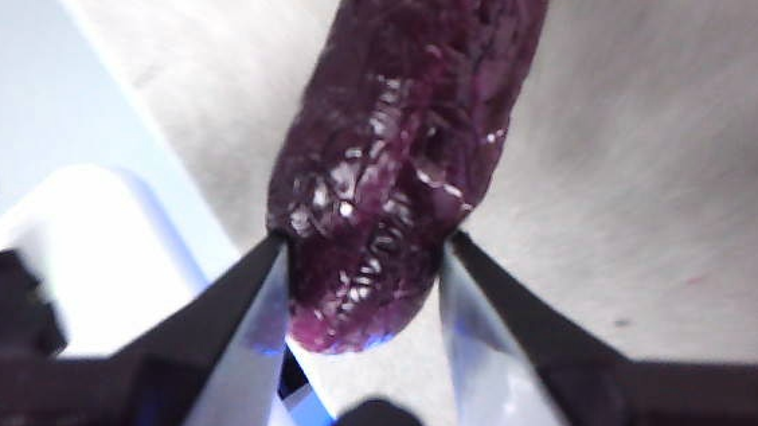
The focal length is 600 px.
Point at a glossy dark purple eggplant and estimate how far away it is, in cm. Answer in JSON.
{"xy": [438, 73], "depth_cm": 11.3}
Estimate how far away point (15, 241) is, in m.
0.291
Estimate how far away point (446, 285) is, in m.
0.115
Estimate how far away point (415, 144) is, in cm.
11.3
